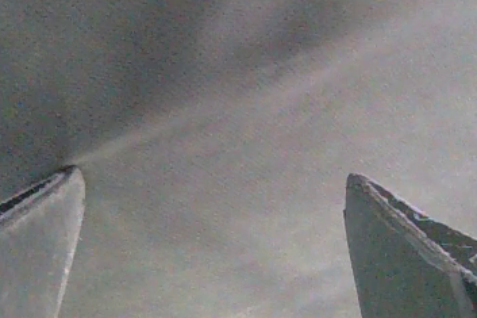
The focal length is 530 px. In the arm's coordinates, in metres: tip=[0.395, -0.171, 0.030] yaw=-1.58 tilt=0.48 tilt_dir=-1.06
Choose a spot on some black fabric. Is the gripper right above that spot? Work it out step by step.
Black fabric: pixel (220, 2)
Where the gripper would land: (191, 150)
Gap right in the image ≈ 0.009 m
Gap up in the image ≈ 0.048 m
Image right, in the arm's axes = (cos(yaw), sin(yaw)) = (cos(-1.58), sin(-1.58)) = (-0.009, -1.000)
Image up, in the arm's axes = (-sin(yaw), cos(yaw)) = (1.000, -0.009)
Move = gap right × image right + gap up × image up = 0.009 × (-0.009, -1.000) + 0.048 × (1.000, -0.009) = (0.048, -0.009) m
New position = tip + move = (0.395, -0.171) + (0.048, -0.009) = (0.443, -0.180) m
Length of the move = √(0.048² + (-0.009)²) = 0.049 m
Lined up (within 0.02 m)? 0.049 ≥ 0.02, so no
